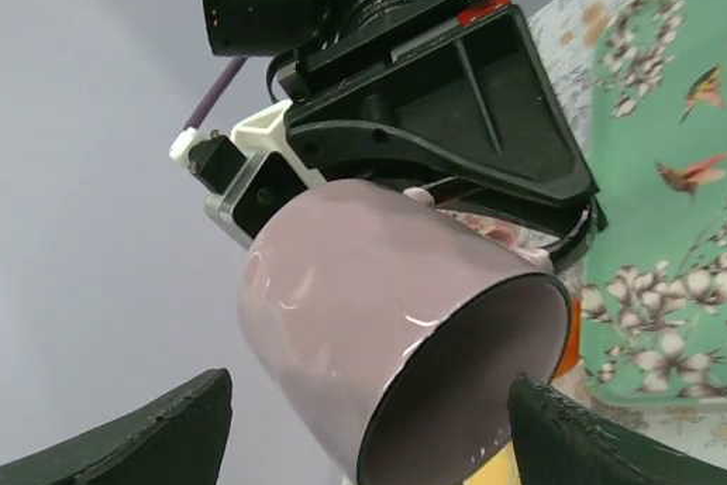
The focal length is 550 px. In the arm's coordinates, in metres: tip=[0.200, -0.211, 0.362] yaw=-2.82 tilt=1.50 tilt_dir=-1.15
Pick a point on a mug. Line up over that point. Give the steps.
Mug: at (395, 323)
Where the gripper would land: (367, 385)
Offset right in the image ≈ 0.017 m
Offset up in the image ≈ 0.010 m
Image right, in the arm's axes = (cos(yaw), sin(yaw)) = (cos(-2.82), sin(-2.82)) = (-0.949, -0.316)
Image up, in the arm's axes = (-sin(yaw), cos(yaw)) = (0.316, -0.949)
Move = offset right × image right + offset up × image up = 0.017 × (-0.949, -0.316) + 0.010 × (0.316, -0.949) = (-0.013, -0.015) m
Goal = tip + move = (0.200, -0.211) + (-0.013, -0.015) = (0.187, -0.226) m
Distance to move = √((-0.013)² + (-0.015)²) = 0.01985 m
Lined up to begin with (within 0.02 m)? 0.01985 < 0.02, so yes
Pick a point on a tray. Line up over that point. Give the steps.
Tray: at (702, 295)
Where the gripper would land: (367, 385)
Offset right in the image ≈ -0.022 m (measured parallel to the ground, though from here the point appears right of the landing spot)
Offset up in the image ≈ 0.192 m
Image right, in the arm's axes = (cos(yaw), sin(yaw)) = (cos(-2.82), sin(-2.82)) = (-0.949, -0.316)
Image up, in the arm's axes = (-sin(yaw), cos(yaw)) = (0.316, -0.949)
Move = offset right × image right + offset up × image up = -0.022 × (-0.949, -0.316) + 0.192 × (0.316, -0.949) = (0.082, -0.175) m
Goal = tip + move = (0.200, -0.211) + (0.082, -0.175) = (0.282, -0.386) m
Distance to move = √(0.082² + (-0.175)²) = 0.193 m
Lined up to begin with (within 0.02 m)? 0.193 ≥ 0.02, so no
